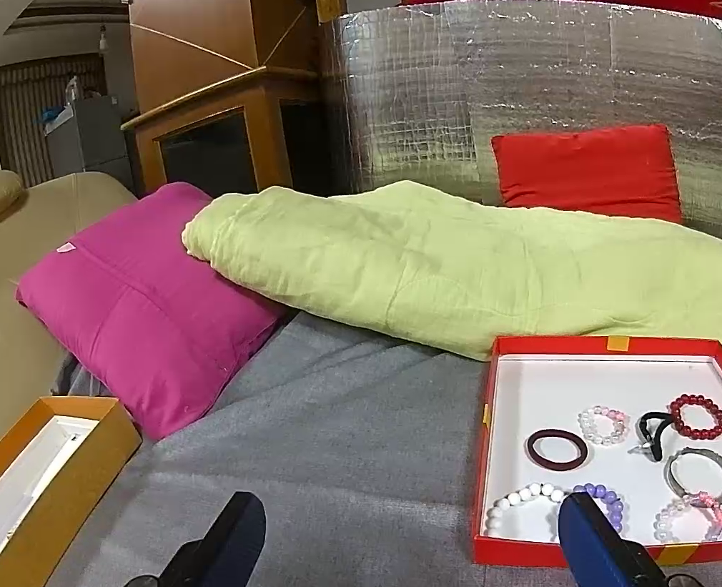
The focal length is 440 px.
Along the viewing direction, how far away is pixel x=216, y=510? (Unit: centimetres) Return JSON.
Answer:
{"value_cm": 32.7}
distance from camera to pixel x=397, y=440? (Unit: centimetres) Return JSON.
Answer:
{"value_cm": 37.6}
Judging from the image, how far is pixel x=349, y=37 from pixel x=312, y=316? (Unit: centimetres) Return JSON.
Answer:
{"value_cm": 76.0}
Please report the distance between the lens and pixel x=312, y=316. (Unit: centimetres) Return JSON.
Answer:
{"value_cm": 58.0}
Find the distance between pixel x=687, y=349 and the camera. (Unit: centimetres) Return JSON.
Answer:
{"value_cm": 38.4}
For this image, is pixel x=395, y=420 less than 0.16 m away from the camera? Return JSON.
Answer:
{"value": false}
